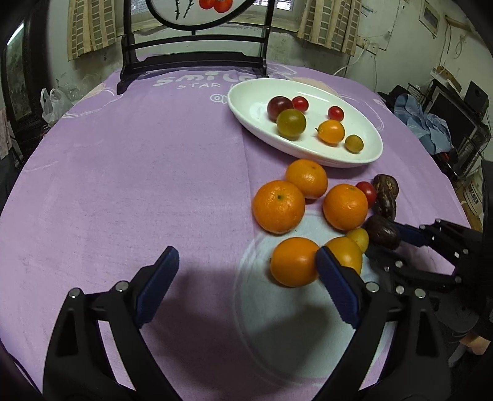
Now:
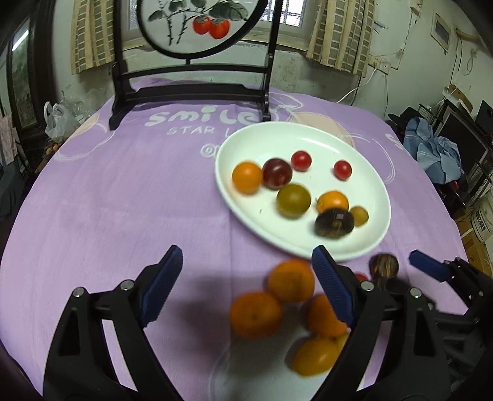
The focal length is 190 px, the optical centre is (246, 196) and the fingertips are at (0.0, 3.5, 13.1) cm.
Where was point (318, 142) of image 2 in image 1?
[313, 96]
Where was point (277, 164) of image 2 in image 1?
[281, 100]
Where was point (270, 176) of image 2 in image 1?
[275, 109]
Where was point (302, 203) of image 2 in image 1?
[302, 123]
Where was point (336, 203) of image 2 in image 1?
[334, 128]
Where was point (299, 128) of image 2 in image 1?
[295, 84]
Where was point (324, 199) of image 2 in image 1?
[323, 126]
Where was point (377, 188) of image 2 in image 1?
[368, 130]
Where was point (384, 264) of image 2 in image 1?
[385, 181]
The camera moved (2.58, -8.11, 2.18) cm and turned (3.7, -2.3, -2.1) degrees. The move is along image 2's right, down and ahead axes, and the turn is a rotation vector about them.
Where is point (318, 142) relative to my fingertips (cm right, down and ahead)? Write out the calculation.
Same point in image 1: (313, 96)
Lens distortion: too large to triangulate
Depth by eye ~ 31.7 cm
Right of the camera ~ 13.1 cm
Down from the camera ~ -9.6 cm
Offset = (right, down, depth) - fingertips = (13.1, -9.6, 31.7) - (0.0, 3.5, 13.1) = (13.1, -13.1, 18.6) cm
Would closing now pinch that exact spot? no
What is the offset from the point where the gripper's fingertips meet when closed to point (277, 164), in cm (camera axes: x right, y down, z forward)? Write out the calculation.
Same point in image 1: (281, 100)
Lens distortion: too large to triangulate
Depth by eye ~ 22.4 cm
Right of the camera = (x - centre x) * depth / focal length = (277 - 246) * 22.4 / 190 = 3.7 cm
Down from the camera = (y - centre y) * depth / focal length = (164 - 196) * 22.4 / 190 = -3.8 cm
Offset = (right, down, depth) - fingertips = (3.7, -3.8, 22.4) - (0.0, 3.5, 13.1) = (3.7, -7.3, 9.3) cm
Would closing now pinch that exact spot? no
